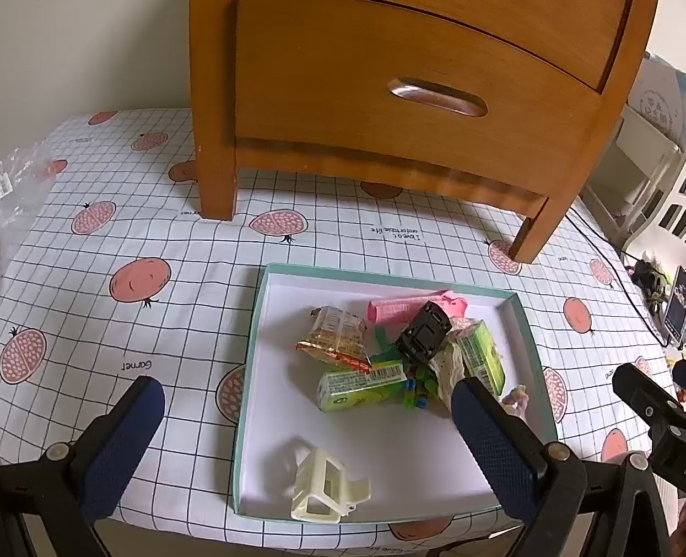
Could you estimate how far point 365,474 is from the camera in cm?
Approx. 24.0 cm
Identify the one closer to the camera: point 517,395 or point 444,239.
Point 517,395
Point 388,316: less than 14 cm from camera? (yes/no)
No
